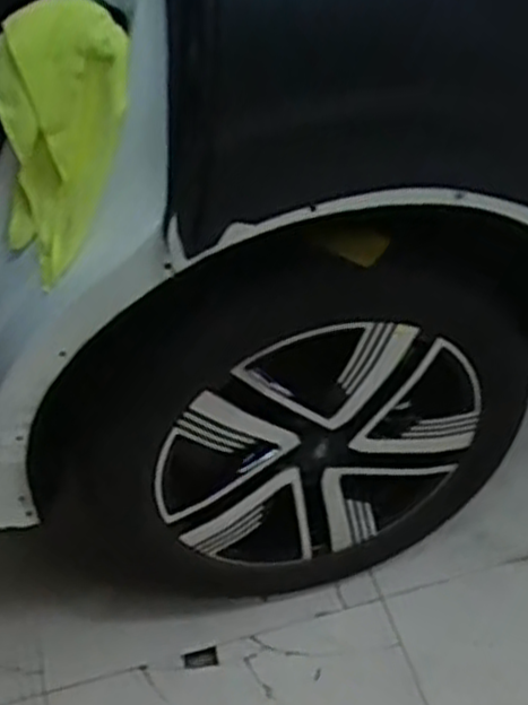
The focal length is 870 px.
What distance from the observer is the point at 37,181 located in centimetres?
98.9

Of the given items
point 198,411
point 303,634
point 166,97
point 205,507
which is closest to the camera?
point 166,97

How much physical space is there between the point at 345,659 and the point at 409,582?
0.179 meters

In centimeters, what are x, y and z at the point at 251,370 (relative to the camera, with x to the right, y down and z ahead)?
(-1.6, 2.4, 115.6)

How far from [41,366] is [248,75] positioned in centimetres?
52.4

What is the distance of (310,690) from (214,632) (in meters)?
0.192

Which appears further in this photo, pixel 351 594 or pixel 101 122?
pixel 351 594

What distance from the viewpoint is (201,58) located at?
0.883 metres

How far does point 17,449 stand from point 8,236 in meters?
0.284

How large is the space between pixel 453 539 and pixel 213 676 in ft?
1.592

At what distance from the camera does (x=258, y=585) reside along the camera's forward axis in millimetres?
1480

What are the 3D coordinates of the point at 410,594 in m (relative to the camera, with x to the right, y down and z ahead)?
(0.264, 0.435, 1.522)

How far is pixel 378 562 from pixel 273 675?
270 mm

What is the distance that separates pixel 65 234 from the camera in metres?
0.999

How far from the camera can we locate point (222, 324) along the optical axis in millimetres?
1094

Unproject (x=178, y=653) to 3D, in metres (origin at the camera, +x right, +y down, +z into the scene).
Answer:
(-0.148, 0.519, 1.464)

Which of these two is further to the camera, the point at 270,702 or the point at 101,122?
the point at 270,702

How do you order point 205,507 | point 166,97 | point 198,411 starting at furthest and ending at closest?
point 205,507 > point 198,411 > point 166,97

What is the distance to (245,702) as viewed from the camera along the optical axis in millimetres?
1394

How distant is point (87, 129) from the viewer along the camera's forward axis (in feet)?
3.109

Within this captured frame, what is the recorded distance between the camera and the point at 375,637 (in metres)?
1.488

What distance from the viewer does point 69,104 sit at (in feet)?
3.058
